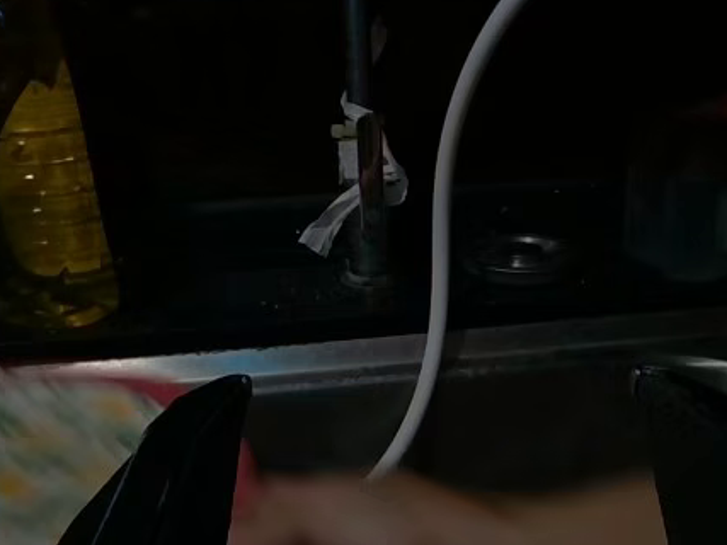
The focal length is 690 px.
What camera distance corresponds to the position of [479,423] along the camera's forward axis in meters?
0.417

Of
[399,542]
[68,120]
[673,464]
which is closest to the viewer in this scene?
[673,464]

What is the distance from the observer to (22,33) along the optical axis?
393mm

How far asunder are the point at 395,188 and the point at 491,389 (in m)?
0.134

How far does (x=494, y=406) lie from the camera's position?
416 millimetres

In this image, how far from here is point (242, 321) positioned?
43.4 centimetres

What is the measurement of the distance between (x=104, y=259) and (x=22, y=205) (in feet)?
0.189

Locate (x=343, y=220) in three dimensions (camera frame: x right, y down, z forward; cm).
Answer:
(-1.2, -3.1, 41.1)

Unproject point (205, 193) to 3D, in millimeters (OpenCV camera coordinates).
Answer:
(-110, -55, 483)

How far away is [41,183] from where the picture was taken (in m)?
0.425

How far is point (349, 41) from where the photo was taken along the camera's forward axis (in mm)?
408

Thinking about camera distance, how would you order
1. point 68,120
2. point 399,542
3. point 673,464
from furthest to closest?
1. point 68,120
2. point 399,542
3. point 673,464

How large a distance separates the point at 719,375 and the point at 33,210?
1.428 feet

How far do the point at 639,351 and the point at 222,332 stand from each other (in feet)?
0.856

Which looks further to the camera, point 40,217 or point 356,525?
point 40,217

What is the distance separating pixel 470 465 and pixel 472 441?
0.053 ft

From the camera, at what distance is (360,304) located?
0.440 meters

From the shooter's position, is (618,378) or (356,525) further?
(618,378)

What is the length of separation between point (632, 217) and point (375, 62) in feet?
0.670

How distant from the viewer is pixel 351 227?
0.417m

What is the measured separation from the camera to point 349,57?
41.2cm

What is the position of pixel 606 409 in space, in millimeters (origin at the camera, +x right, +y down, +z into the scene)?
(151, 85, 418)

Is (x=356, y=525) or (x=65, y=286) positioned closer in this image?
(x=356, y=525)
